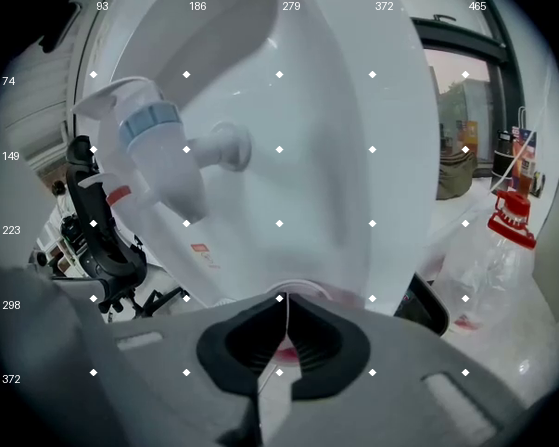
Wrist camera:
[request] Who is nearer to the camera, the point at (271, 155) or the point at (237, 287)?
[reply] the point at (271, 155)
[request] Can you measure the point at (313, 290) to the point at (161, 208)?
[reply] 0.199 m
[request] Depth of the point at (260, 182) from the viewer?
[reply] 0.087 m
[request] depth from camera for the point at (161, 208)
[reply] 0.148 m
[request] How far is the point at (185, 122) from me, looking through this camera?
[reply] 0.078 m
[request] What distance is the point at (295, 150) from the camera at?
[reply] 0.068 m
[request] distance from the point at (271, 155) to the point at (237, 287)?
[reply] 0.179 m
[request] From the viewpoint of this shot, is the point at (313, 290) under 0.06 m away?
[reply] no
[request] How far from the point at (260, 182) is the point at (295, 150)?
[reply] 0.030 m
